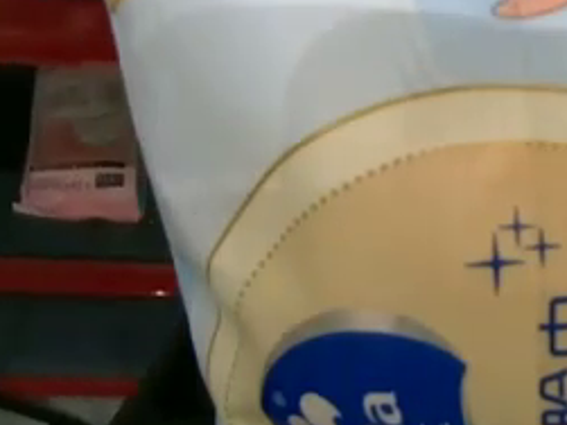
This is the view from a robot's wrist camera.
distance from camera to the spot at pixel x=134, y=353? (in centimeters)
Approximately 114.7 centimeters.
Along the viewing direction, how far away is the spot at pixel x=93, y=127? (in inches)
Approximately 31.8 inches.
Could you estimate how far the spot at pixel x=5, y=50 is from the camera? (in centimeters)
Approximately 42.3 centimeters.
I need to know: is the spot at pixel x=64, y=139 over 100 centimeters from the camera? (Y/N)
N.
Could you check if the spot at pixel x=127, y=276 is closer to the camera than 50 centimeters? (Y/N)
N.
